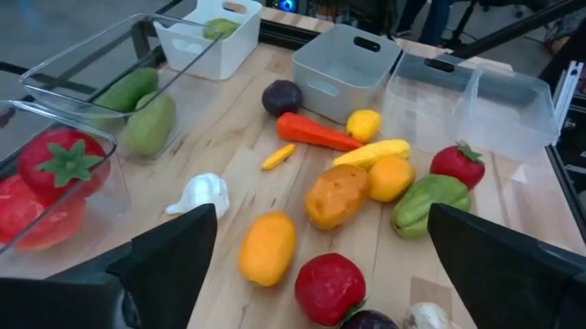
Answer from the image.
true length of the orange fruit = 77 mm
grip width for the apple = 64 mm
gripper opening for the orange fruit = 52 mm
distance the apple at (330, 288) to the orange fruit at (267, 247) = 71 mm
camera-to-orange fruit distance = 291 mm
